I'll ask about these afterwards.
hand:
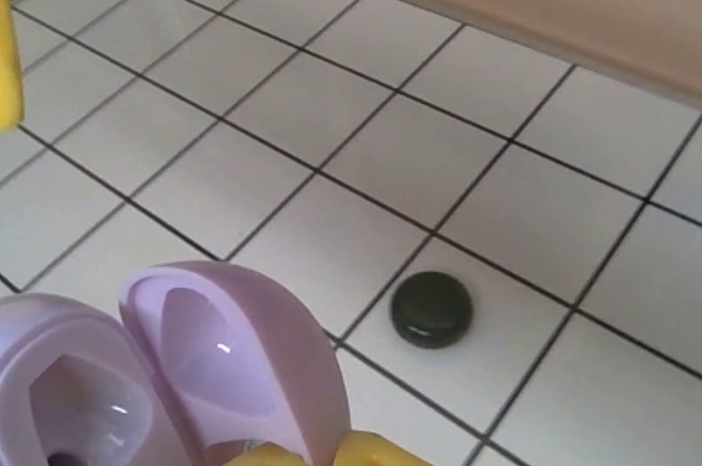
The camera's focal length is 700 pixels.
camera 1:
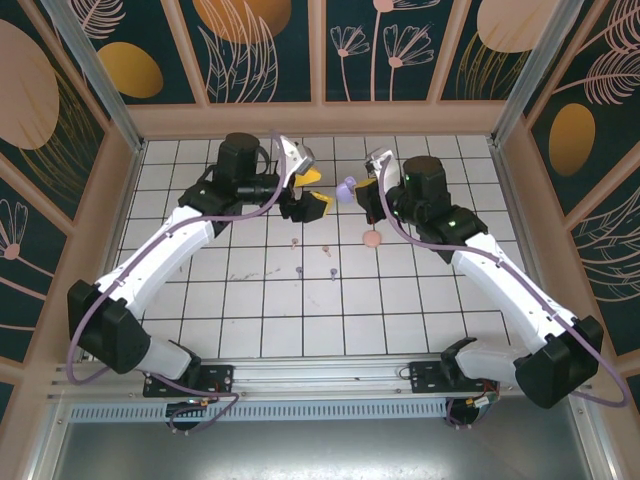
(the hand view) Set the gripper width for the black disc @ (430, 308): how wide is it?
1.9 inches
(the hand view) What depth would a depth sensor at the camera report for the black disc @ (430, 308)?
16.1 inches
